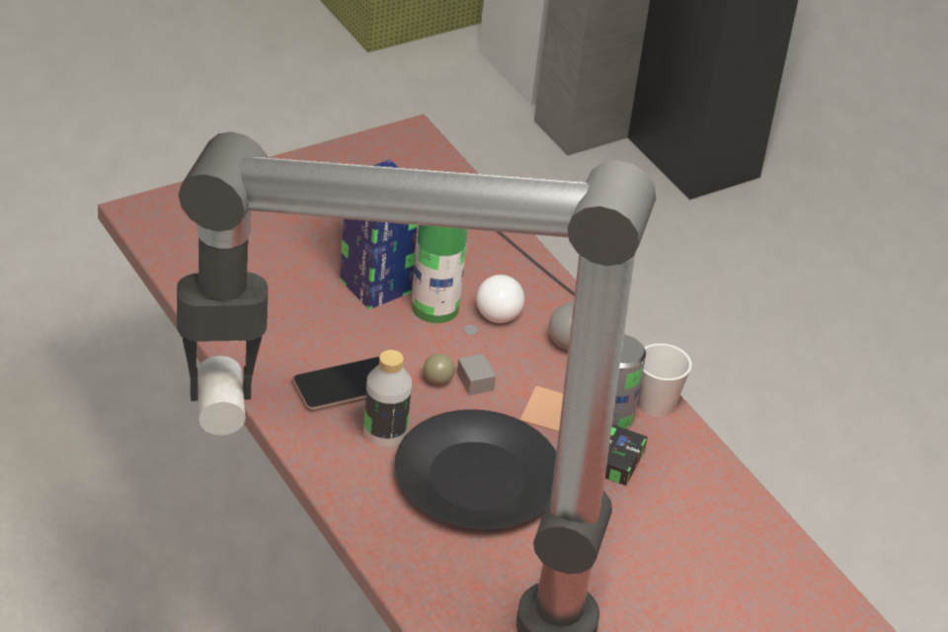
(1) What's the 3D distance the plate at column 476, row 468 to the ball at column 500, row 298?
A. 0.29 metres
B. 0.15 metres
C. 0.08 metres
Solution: A.
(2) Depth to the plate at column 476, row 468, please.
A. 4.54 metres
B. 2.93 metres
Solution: B.
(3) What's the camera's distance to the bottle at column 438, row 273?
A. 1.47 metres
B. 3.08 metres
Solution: B.
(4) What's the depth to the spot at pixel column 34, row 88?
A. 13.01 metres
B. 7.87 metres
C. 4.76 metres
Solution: C.
